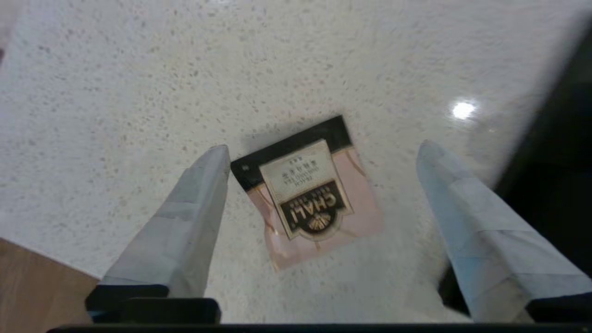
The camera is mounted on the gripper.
measured distance the spot at 71,255 to the spot at 274,237 (millimeters): 161
distance from the spot at 171,85 to the spot at 355,156 (millimeters): 143
the spot at 101,148 depth (from camera) (millimeters): 222
